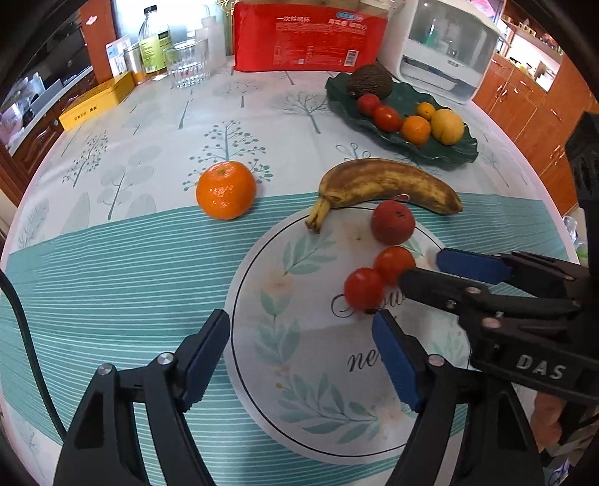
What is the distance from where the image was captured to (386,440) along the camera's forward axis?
0.360 ft

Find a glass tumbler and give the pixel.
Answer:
(187, 61)

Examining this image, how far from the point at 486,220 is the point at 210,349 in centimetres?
29.8

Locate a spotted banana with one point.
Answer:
[389,185]

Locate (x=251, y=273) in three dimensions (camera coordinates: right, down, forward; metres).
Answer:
(-0.033, 0.014, 0.157)

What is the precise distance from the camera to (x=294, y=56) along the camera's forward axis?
0.995 feet

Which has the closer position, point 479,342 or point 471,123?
point 479,342

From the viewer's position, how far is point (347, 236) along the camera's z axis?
6.96 inches

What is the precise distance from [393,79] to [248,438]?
622mm

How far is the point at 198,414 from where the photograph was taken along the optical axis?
11.1 centimetres

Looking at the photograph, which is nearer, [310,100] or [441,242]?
[441,242]

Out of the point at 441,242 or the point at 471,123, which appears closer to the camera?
the point at 441,242

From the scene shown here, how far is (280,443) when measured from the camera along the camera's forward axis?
108 millimetres

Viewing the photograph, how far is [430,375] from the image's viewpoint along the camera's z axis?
2.46 inches

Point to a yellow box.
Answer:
[96, 101]

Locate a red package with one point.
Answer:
[308,36]

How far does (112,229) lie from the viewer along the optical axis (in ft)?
0.533

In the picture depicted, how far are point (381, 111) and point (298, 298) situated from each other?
9.32 inches

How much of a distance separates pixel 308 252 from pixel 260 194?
0.066 m

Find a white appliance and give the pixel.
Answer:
(446,49)

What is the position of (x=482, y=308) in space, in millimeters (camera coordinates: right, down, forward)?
(77, 23, 72)

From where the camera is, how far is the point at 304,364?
5.25 inches

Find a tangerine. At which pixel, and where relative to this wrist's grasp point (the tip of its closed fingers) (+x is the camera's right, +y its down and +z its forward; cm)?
[225, 189], offset (-5.0, -7.9, 1.9)
